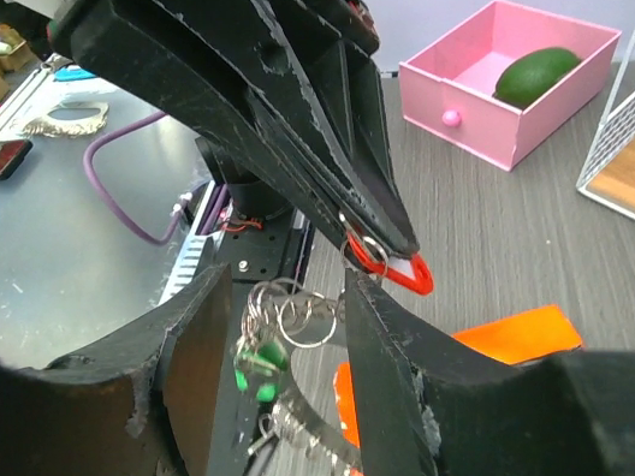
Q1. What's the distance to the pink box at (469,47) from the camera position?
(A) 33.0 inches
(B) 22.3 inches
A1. (B) 22.3 inches

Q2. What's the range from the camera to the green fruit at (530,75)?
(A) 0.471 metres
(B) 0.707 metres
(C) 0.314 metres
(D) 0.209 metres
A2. (A) 0.471 metres

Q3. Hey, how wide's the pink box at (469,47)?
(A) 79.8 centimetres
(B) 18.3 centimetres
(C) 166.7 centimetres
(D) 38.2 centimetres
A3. (B) 18.3 centimetres

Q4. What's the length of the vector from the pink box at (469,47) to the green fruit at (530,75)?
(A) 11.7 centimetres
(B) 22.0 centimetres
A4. (A) 11.7 centimetres

